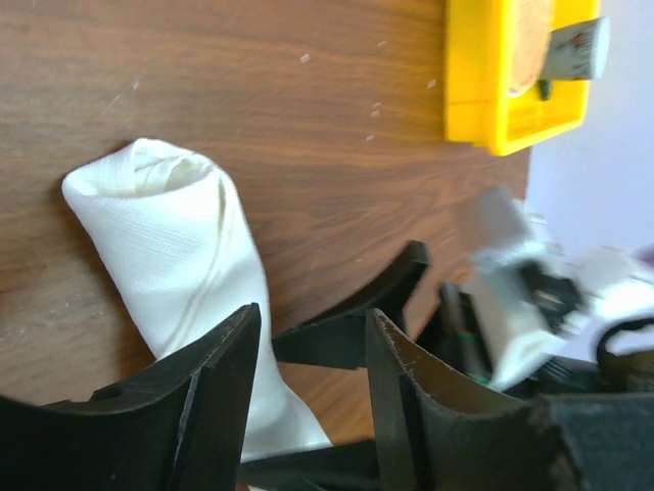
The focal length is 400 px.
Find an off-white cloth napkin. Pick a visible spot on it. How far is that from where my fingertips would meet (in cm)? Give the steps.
Where the fingertips would meet: pixel (311, 314), depth: about 14.8 cm
Off-white cloth napkin: pixel (159, 212), depth: about 15.9 cm
Ahead = object depth - fingertip depth = 15.9 - 14.8 = 1.1 cm
Right of the fingertips: about -6.1 cm
Down from the fingertips: about -3.9 cm
Distance = sqrt(ahead^2 + right^2 + down^2) = sqrt(1.1^2 + (-6.1)^2 + (-3.9)^2) = 7.3 cm
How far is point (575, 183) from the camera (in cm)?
66.3
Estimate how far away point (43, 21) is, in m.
0.15
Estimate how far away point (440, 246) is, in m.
0.44
